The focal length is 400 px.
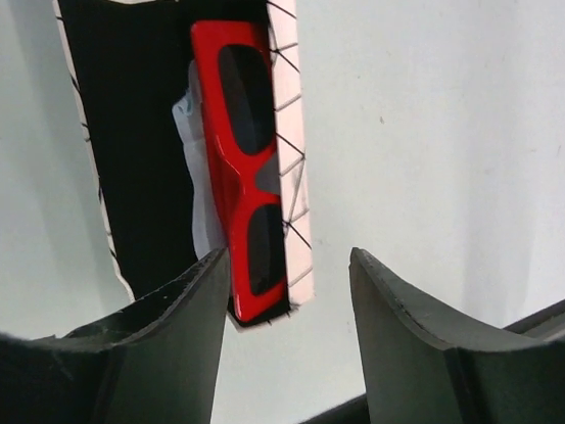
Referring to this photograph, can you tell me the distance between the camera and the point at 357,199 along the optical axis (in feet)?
0.859

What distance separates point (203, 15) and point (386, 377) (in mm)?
158

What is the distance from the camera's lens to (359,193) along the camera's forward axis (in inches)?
10.30

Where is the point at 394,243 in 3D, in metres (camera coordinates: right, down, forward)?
(0.082, 0.023, 0.289)

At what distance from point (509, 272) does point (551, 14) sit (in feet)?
0.738

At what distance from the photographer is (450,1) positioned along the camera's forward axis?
0.856 feet

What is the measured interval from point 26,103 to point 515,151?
1.140 ft

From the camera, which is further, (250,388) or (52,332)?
(250,388)

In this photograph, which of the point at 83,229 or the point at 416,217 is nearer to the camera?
the point at 83,229

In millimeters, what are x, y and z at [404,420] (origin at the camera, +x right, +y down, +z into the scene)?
(23, 40, 76)

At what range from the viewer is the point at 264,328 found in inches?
9.86

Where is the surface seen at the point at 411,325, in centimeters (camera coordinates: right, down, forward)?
(2.6, 2.3, 7.9)

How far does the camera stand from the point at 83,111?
0.141 metres

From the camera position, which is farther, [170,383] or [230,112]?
[230,112]

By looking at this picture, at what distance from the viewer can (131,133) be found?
0.172 m

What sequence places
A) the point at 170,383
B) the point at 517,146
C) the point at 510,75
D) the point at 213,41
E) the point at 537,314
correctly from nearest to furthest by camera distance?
the point at 170,383 < the point at 213,41 < the point at 510,75 < the point at 517,146 < the point at 537,314

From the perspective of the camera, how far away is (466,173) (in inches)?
12.14

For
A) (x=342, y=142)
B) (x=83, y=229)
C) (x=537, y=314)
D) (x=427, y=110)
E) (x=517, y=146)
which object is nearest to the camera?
(x=83, y=229)

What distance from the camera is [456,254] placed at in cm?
32.6

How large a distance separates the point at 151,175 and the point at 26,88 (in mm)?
60

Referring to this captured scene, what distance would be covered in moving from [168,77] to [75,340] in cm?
14.4

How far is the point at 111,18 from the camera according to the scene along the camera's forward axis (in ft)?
0.550

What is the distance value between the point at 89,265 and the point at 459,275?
0.283 meters
